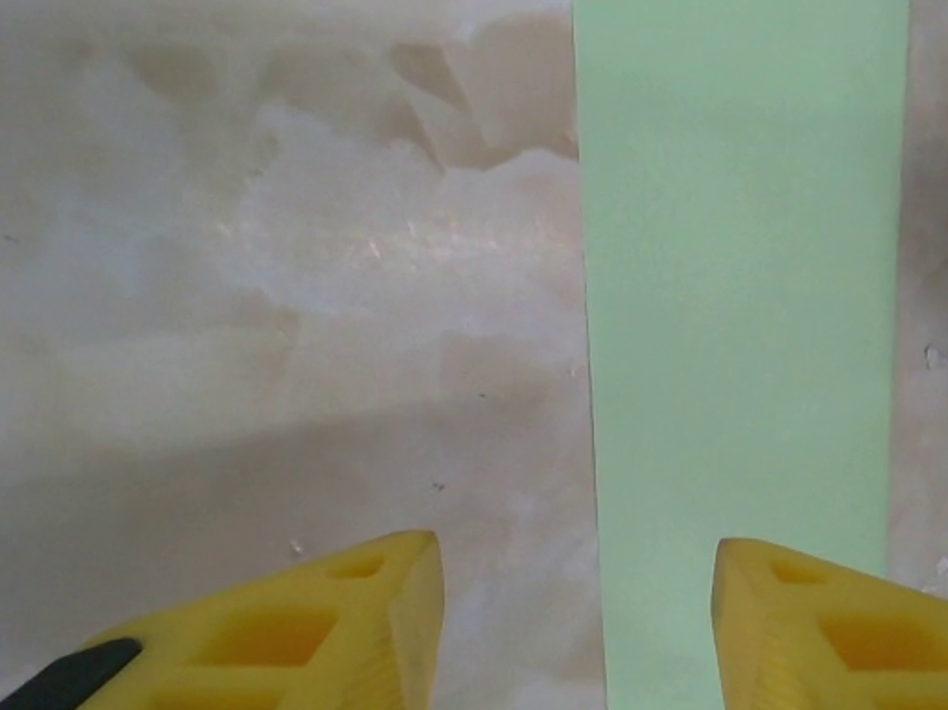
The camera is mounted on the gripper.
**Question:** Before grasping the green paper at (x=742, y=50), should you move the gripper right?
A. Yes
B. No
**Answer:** A

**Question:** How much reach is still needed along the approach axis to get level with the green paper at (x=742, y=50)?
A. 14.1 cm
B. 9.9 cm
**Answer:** B

